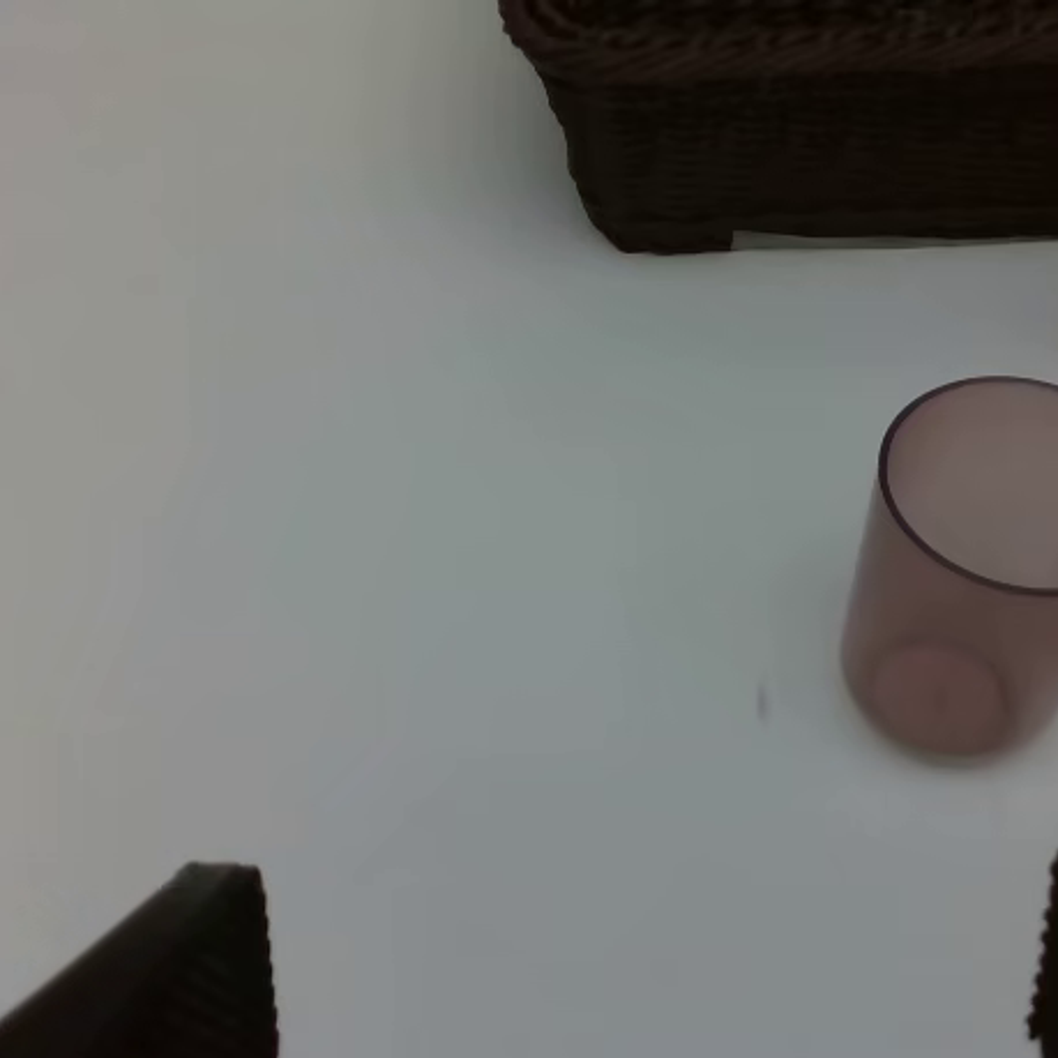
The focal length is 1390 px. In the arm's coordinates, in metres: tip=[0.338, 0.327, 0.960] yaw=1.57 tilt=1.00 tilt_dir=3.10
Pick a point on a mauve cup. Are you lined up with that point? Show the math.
Mauve cup: pixel (1015, 524)
Going straight down, the gripper lands: below the image
Error right in the image ≈ 0.116 m
Error up in the image ≈ 0.176 m
Image right, in the arm's axes = (cos(yaw), sin(yaw)) = (cos(1.57), sin(1.57)) = (0.001, 1.000)
Image up, in the arm's axes = (-sin(yaw), cos(yaw)) = (-1.000, 0.001)
Move = error right × image right + error up × image up = 0.116 × (0.001, 1.000) + 0.176 × (-1.000, 0.001) = (-0.176, 0.116) m
Goal = tip + move = (0.338, 0.327) + (-0.176, 0.116) = (0.162, 0.443) m
Length of the move = √((-0.176)² + 0.116²) = 0.211 m
Lined up (within 0.02 m)? 0.211 ≥ 0.02, so no
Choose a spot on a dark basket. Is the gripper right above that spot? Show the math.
Dark basket: pixel (720, 116)
Going straight down, the gripper lands: below the image
Error right in the image ≈ 0.045 m
Error up in the image ≈ 0.342 m
Image right, in the arm's axes = (cos(yaw), sin(yaw)) = (cos(1.57), sin(1.57)) = (0.001, 1.000)
Image up, in the arm's axes = (-sin(yaw), cos(yaw)) = (-1.000, 0.001)
Move = error right × image right + error up × image up = 0.045 × (0.001, 1.000) + 0.342 × (-1.000, 0.001) = (-0.342, 0.045) m
Goal = tip + move = (0.338, 0.327) + (-0.342, 0.045) = (-0.004, 0.372) m
Length of the move = √((-0.342)² + 0.045²) = 0.345 m
Lined up (within 0.02 m)? 0.345 ≥ 0.02, so no
